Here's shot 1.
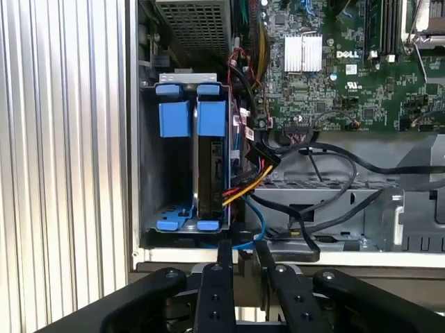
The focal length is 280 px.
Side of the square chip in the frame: right.
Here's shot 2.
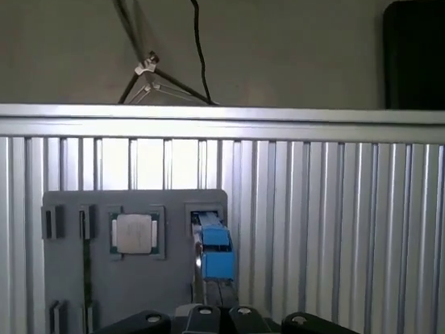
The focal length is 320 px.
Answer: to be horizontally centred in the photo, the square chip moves right.
